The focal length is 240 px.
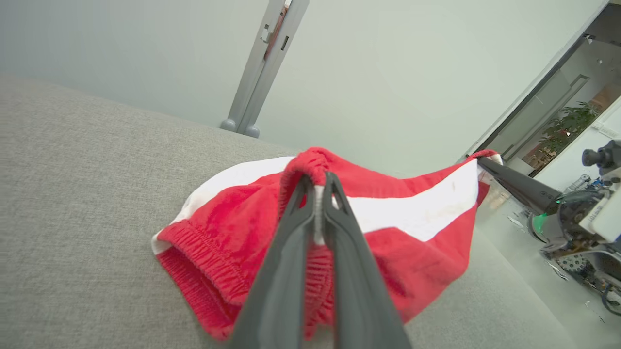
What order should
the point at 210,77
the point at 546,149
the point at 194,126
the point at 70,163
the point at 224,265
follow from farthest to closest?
the point at 546,149 > the point at 210,77 > the point at 194,126 > the point at 70,163 > the point at 224,265

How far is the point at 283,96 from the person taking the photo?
26.13 inches

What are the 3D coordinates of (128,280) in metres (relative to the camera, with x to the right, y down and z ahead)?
(-0.121, 0.076, 0.152)

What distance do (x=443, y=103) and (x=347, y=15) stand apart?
49.9cm

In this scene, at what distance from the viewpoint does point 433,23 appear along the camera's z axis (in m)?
0.658

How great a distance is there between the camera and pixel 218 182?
240 millimetres

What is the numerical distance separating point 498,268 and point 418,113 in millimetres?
553

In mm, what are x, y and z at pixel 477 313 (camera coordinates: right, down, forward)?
(228, 202, 316)

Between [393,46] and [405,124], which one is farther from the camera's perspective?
[405,124]

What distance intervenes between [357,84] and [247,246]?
63.7 centimetres

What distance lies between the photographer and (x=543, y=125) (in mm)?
4179

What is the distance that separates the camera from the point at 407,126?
0.876m

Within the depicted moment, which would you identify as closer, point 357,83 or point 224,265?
point 224,265

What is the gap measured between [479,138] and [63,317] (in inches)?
50.82

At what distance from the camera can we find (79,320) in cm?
12.5

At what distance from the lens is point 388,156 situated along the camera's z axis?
0.950 metres

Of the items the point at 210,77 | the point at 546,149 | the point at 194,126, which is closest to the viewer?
the point at 194,126

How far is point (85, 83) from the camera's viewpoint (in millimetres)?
498

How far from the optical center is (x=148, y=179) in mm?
219

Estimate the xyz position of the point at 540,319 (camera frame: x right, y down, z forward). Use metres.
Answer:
(0.407, 0.271, 0.396)

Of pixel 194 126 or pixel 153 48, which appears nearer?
pixel 194 126

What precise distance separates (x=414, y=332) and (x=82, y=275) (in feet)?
0.937

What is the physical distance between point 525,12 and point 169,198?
1093mm
